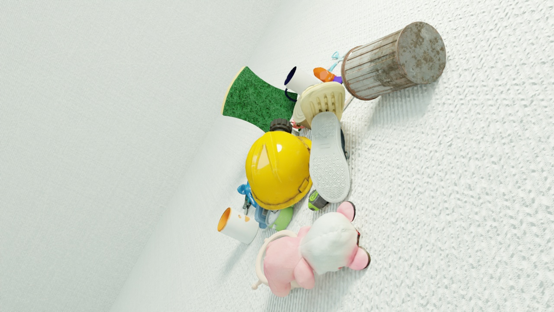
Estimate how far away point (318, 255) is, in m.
0.730
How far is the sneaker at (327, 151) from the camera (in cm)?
93.8
